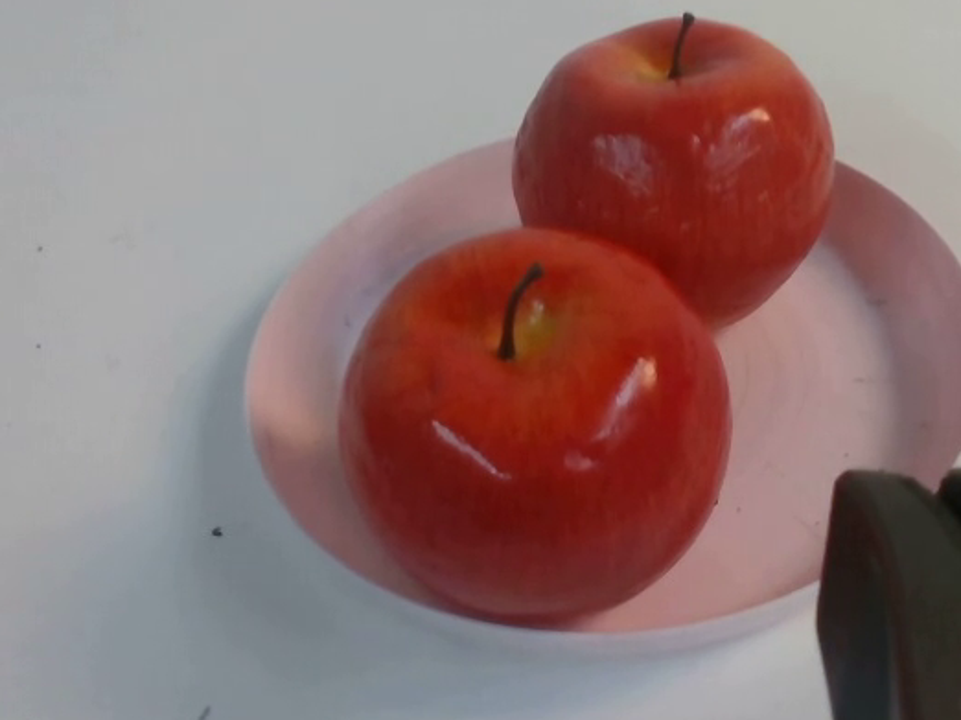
Can you tell whether the apple seen at (536,413) is broader than 200 millimetres? No.
Which is at less depth: the apple seen at (536,413) or the pink plate? The apple.
